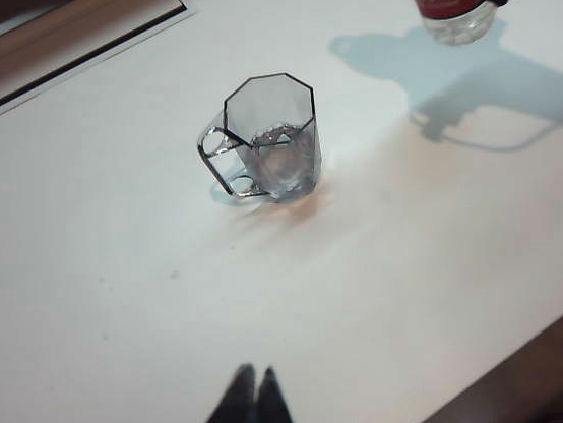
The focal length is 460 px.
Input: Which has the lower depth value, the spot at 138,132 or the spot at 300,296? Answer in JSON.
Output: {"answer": "spot at 300,296"}
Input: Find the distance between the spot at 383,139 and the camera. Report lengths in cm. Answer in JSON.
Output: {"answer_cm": 47.0}
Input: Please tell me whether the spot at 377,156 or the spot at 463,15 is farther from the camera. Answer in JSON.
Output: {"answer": "spot at 377,156"}
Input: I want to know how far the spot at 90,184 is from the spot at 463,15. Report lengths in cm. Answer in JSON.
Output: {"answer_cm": 40.3}
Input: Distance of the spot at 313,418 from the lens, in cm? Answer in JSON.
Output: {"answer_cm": 35.9}
